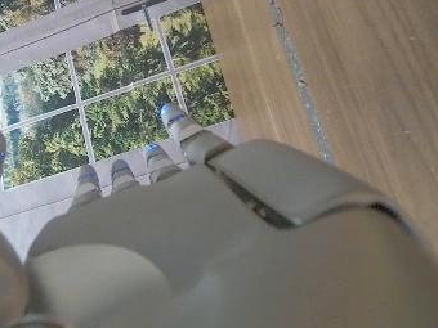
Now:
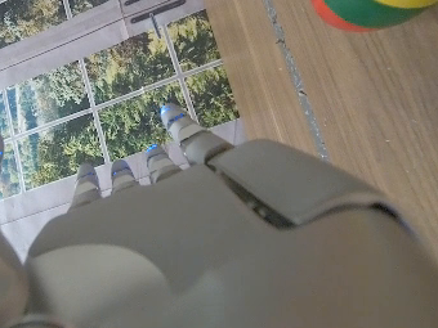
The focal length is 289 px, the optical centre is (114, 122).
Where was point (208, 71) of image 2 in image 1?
[202, 67]
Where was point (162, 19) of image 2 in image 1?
[155, 12]
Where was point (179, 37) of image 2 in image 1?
[173, 31]
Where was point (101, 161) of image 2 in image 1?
[85, 160]
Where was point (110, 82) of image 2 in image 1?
[98, 77]
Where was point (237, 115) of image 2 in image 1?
[232, 114]
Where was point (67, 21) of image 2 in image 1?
[55, 11]
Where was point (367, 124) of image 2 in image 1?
[381, 112]
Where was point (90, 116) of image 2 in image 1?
[76, 112]
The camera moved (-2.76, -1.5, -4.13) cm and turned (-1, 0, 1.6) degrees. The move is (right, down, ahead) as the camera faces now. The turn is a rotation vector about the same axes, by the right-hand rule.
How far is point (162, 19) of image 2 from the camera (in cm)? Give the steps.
Match in image 1: (155, 12)
Lens distortion: small, but non-square pixels can throw off triangulation
Depth: about 63.7 cm
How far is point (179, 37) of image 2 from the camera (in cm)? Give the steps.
Match in image 1: (173, 31)
Lens distortion: small, but non-square pixels can throw off triangulation
Depth: about 62.5 cm
